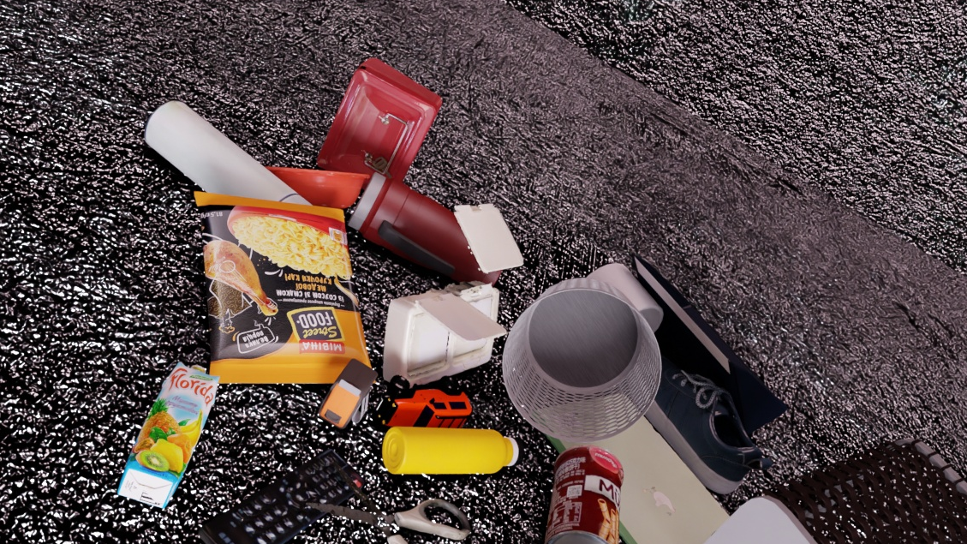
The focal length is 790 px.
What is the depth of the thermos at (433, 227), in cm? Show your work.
Opposite edges: (360, 200), (500, 273)
Real span across the view ≈ 20.3 cm
Span in the image = √((500 - 360)² + (273 - 200)²) = 158 px
Distance = focal length · real span / span in the image = 790 · 20.3 / 158 = 101.5 cm
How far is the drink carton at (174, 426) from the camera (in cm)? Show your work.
Opposite edges: (200, 366), (139, 501)
Real span across the view ≈ 11.7 cm
Span in the image = √((200 - 139)² + (501 - 366)²) = 148 px
Distance = focal length · real span / span in the image = 790 · 11.7 / 148 = 62.5 cm
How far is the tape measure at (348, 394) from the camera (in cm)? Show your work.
Opposite edges: (368, 366), (333, 425)
Real span across the view ≈ 6.4 cm
Span in the image = √((368 - 333)² + (425 - 366)²) = 69 px
Distance = focal length · real span / span in the image = 790 · 6.4 / 69 = 73.3 cm
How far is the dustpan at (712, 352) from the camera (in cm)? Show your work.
Opposite edges: (633, 260), (780, 416)
Real span across the view ≈ 30.0 cm
Span in the image = √((780 - 633)² + (416 - 260)²) = 214 px
Distance = focal length · real span / span in the image = 790 · 30.0 / 214 = 110.7 cm
